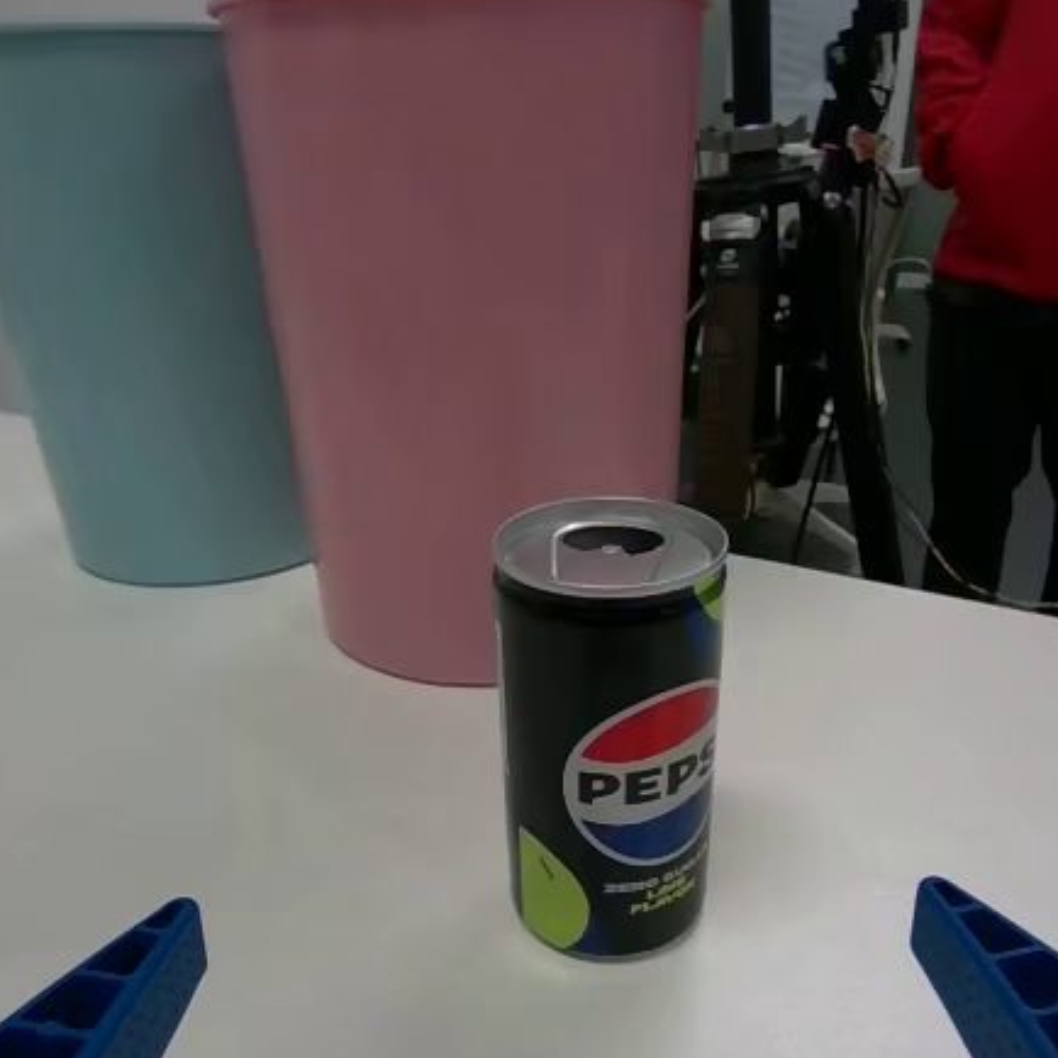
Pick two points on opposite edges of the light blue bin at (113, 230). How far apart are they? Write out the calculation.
True size ≈ 21.7 cm
Edge pixels: (78, 27), (177, 584)
Size in the image = √((177 - 78)² + (584 - 27)²) = 566 px
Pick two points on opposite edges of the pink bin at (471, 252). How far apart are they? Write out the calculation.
True size ≈ 13.9 cm
Edge pixels: (276, 332), (681, 322)
Size in the image = √((681 - 276)² + (332 - 322)²) = 405 px
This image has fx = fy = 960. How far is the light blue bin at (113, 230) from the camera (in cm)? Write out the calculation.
Distance = focal length · true size / size in the image = 960 · 21.7 / 566 = 36.8 cm
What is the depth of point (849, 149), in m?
0.781
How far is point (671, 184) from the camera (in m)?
0.303
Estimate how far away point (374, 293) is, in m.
0.290
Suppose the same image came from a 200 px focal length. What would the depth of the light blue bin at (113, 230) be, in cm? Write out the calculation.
Distance = focal length · true size / size in the image = 200 · 21.7 / 566 = 7.7 cm
